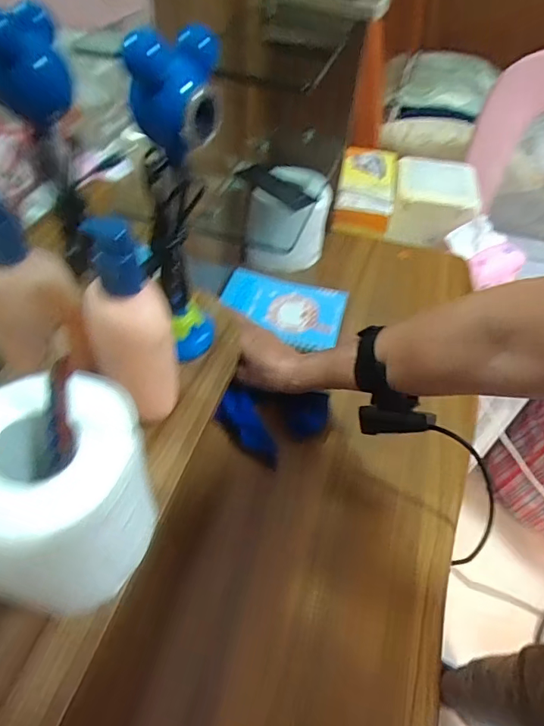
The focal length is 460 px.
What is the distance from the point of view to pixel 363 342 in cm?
45.0

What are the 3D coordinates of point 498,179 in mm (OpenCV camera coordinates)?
(541, -438, 1099)

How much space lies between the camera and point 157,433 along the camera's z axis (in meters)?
0.37

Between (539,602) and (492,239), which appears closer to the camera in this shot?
(492,239)

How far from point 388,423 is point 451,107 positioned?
138.1cm

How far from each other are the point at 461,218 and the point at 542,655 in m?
0.68

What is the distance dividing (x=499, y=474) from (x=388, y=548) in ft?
2.87

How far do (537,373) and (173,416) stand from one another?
0.905 ft

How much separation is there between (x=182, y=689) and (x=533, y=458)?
948mm

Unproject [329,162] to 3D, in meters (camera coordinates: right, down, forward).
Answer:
(0.094, -0.326, 0.749)

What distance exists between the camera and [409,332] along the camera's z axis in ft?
1.32

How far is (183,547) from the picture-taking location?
0.52m

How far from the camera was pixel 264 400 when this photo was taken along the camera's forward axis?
21.18 inches

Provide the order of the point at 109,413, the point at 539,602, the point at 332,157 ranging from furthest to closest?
1. the point at 539,602
2. the point at 332,157
3. the point at 109,413

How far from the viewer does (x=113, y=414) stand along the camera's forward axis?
0.26 meters

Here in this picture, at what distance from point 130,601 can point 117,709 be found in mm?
93

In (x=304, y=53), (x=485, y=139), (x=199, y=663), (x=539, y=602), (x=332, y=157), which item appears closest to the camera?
(x=199, y=663)

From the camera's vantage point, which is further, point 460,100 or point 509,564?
point 460,100

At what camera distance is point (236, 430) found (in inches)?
20.62

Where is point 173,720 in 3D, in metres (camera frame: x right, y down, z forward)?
(-0.097, 0.349, 0.451)

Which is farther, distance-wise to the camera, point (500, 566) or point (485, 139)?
point (500, 566)

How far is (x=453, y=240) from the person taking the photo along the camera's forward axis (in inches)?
32.19

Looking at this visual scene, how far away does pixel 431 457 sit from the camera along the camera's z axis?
51.4 cm
